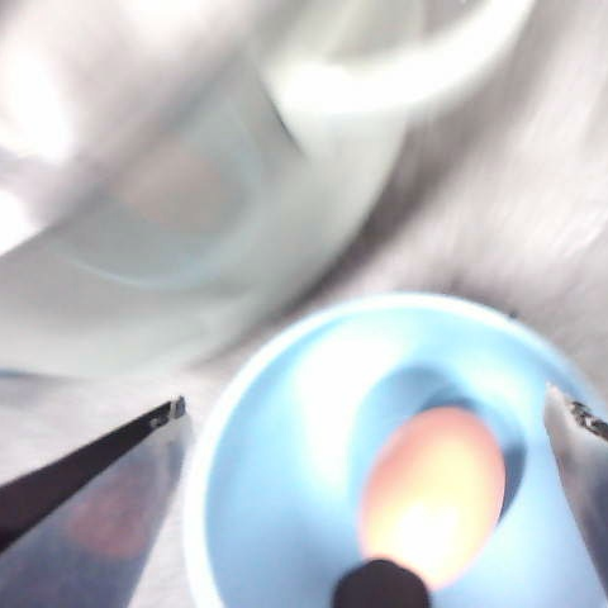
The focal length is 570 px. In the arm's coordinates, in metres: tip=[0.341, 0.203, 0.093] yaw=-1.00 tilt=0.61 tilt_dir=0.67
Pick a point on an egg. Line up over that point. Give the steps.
Egg: at (431, 506)
Spot straight below the gripper: (383, 420)
Offset right in the image ~ 0.015 m
Offset up in the image ~ -0.025 m
Image right, in the arm's axes = (cos(yaw), sin(yaw)) = (cos(-1.00), sin(-1.00)) = (0.540, -0.841)
Image up, in the arm's axes = (-sin(yaw), cos(yaw)) = (0.841, 0.540)
Move = offset right * image right + offset up * image up = 0.015 * (0.540, -0.841) + (-0.025) * (0.841, 0.540) = (-0.013, -0.026) m
New position = tip + move = (0.341, 0.203) + (-0.013, -0.026) = (0.328, 0.177) m
Distance to move = sqrt((-0.013)**2 + (-0.026)**2) = 0.029 m
Lined up to begin with (within 0.02 m)? 0.029 >= 0.02, so no
